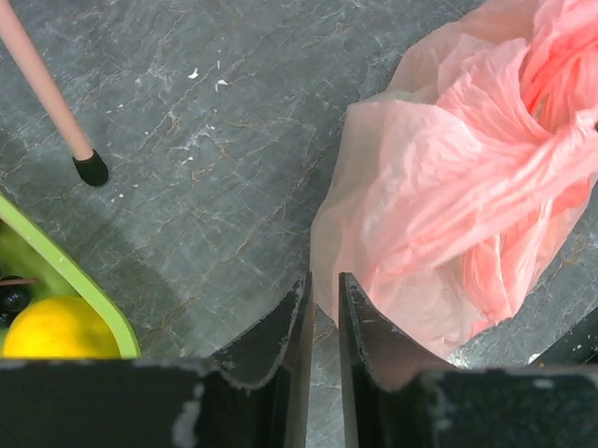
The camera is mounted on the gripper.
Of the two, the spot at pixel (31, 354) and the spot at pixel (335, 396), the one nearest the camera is the spot at pixel (31, 354).
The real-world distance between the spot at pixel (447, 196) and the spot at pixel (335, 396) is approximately 201mm.
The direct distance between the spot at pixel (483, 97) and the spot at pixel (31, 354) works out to 278mm.
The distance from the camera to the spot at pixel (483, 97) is 189mm.
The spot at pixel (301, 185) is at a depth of 350mm.
